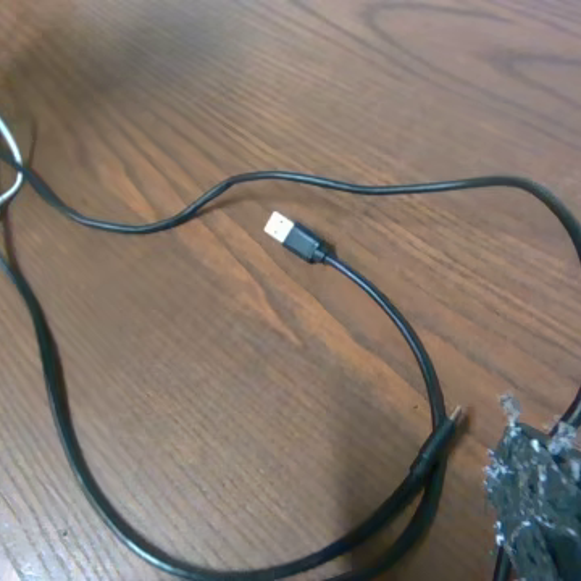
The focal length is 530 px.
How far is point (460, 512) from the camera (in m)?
0.199
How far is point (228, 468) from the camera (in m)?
0.221
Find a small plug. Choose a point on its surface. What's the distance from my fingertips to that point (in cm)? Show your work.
Where the fingertips would meet: pixel (216, 479), depth ~ 9.5 cm
Small plug: pixel (296, 239), depth ~ 27.1 cm
Ahead = object depth - fingertip depth = 27.1 - 9.5 = 17.6 cm
Right of the fingertips ~ 4.1 cm
Down from the fingertips ~ -5.9 cm
Distance = sqrt(ahead**2 + right**2 + down**2) = sqrt(17.6**2 + 4.1**2 + (-5.9)**2) = 19.0 cm
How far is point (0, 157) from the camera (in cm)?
35.7
